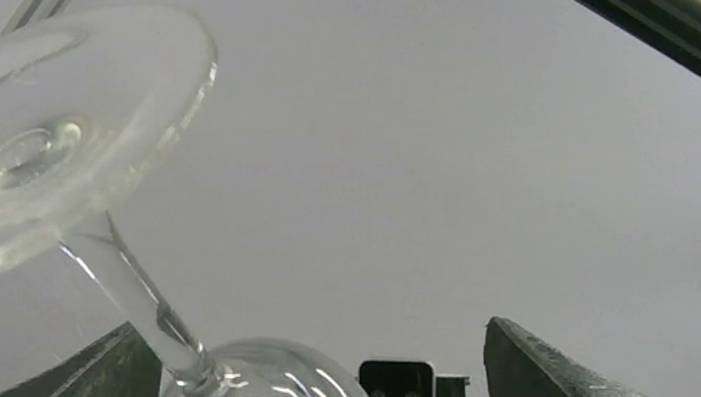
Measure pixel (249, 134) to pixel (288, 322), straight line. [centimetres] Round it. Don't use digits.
twenty-two centimetres

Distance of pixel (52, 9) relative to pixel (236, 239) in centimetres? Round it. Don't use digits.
thirty-six centimetres

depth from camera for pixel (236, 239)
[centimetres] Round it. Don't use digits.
seventy-two centimetres

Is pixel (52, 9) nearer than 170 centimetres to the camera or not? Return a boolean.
true

